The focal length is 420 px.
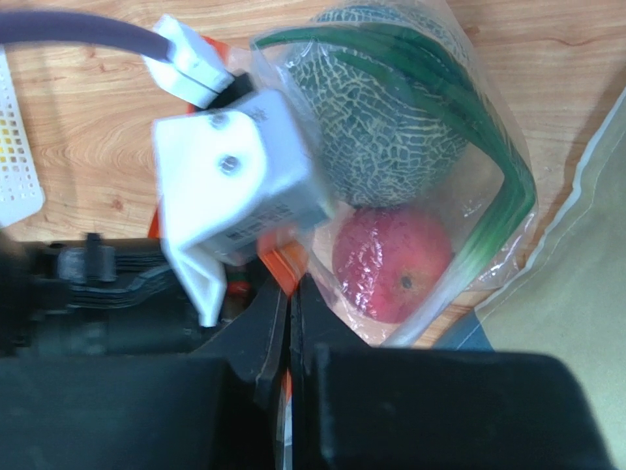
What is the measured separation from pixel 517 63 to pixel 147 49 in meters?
0.25

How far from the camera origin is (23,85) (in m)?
0.47

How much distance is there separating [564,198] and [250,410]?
29.3cm

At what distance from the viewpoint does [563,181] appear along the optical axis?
11.09 inches

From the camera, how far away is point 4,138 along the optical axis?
0.45 m

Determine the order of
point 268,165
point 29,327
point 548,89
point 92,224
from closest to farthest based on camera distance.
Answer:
point 268,165
point 29,327
point 548,89
point 92,224

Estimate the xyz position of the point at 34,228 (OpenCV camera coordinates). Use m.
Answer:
(-0.359, -0.009, 0.517)

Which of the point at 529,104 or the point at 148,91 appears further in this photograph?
the point at 148,91

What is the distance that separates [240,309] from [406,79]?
0.11 metres

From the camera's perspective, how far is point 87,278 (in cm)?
15.5

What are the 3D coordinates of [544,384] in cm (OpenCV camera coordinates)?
(1.8, 1.2, 3.4)

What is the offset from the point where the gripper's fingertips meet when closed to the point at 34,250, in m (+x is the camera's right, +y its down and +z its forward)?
(-0.098, -0.010, 0.005)

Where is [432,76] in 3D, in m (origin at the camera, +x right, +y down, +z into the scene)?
(0.048, -0.064, 0.171)

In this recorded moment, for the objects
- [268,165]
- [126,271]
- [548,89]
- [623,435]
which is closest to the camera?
[268,165]

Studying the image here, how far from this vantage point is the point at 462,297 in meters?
0.32

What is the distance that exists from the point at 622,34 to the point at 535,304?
0.547 ft

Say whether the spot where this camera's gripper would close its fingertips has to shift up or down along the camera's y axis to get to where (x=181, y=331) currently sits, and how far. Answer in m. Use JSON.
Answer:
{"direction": "down", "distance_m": 0.022}

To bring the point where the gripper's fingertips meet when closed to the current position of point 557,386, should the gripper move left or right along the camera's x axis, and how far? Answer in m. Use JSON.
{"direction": "right", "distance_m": 0.028}

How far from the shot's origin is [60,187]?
481 mm

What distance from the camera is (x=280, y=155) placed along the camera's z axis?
11.1 centimetres

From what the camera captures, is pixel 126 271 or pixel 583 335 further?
pixel 583 335

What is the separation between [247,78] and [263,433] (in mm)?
103

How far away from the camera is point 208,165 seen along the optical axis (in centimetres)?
11.5

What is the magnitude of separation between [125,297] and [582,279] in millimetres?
224

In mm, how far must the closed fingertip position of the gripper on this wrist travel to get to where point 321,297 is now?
33

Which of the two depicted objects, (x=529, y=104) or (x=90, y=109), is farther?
(x=90, y=109)

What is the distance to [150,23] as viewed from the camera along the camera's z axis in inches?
15.15
